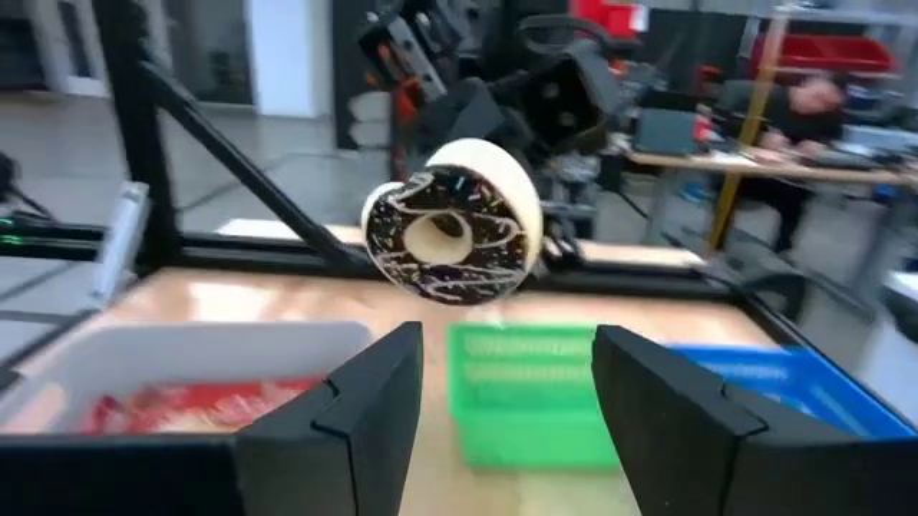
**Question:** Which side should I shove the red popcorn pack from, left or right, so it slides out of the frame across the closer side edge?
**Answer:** right

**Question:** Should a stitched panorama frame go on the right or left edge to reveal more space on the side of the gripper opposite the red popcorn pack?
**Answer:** right

